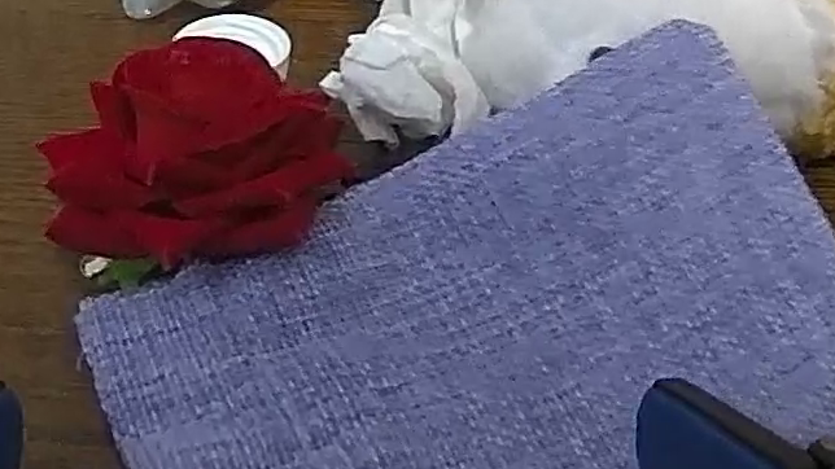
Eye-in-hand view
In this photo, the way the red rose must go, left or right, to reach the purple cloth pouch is right.
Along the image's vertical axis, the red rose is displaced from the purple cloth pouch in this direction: up.
